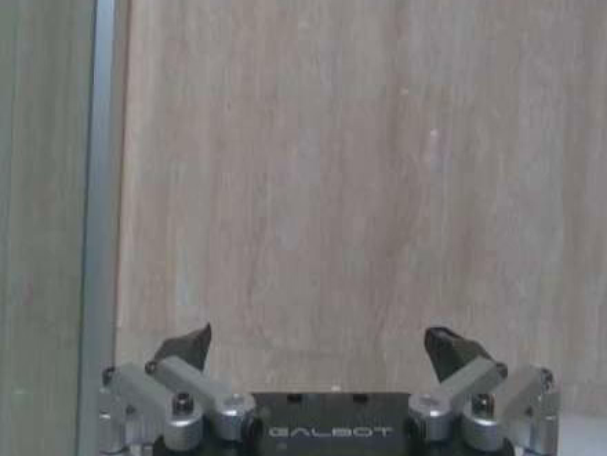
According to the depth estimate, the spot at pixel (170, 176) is 55.4cm from the camera.
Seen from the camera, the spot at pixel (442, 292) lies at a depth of 57.0cm.
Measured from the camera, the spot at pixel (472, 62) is 56.4cm away.
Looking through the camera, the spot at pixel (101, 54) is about 51.8cm away.
